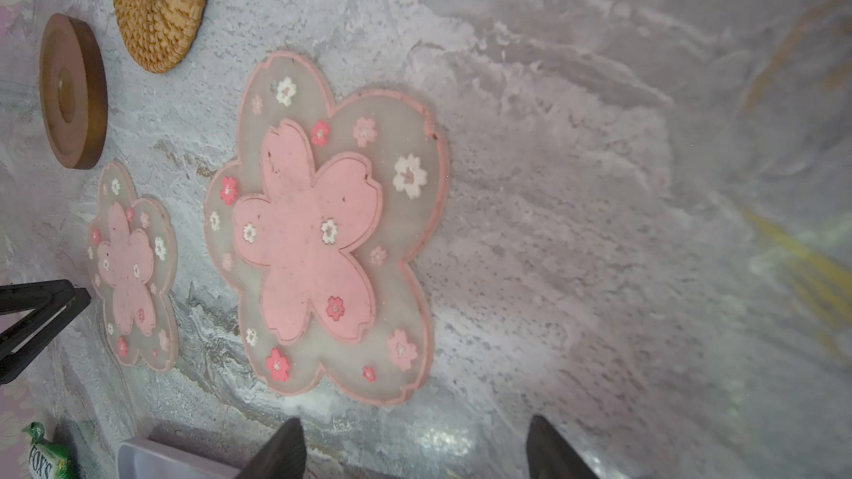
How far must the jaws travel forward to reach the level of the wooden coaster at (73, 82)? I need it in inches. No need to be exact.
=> 9 in
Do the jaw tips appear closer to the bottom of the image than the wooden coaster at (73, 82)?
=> Yes
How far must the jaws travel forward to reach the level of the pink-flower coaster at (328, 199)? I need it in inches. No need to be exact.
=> 3 in
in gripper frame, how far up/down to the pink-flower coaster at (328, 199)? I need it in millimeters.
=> Up by 42 mm
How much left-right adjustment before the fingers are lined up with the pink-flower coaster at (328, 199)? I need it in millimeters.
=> Left by 35 mm
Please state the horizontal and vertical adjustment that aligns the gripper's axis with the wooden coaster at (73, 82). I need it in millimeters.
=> Left by 265 mm, then up by 81 mm
